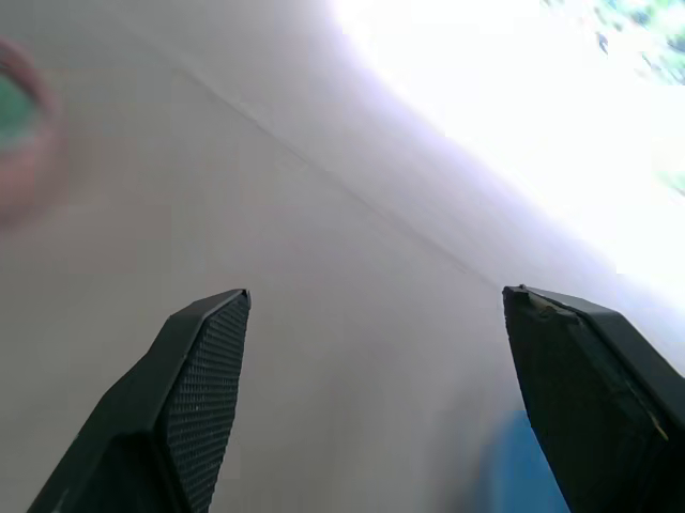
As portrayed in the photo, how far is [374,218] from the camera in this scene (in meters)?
0.318

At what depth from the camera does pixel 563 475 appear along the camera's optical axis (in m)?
0.073

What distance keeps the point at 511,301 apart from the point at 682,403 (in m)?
0.042

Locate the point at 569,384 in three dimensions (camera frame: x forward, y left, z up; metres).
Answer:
(0.072, -0.040, -0.022)

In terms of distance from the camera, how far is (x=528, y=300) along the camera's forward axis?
8.9cm

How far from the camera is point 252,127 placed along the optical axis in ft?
1.056

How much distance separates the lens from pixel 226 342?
86 millimetres

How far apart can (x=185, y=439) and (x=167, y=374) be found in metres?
0.010

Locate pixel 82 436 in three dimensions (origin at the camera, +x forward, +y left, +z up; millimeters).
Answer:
(57, 34, -25)

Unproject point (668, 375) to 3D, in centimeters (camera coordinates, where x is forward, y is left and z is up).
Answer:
(6.0, -4.8, -1.7)

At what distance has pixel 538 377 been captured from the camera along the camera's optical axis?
0.083 m

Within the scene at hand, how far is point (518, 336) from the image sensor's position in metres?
0.093

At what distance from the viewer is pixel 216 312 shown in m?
0.081

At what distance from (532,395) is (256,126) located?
0.290 m

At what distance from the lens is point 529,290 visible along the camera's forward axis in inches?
3.57
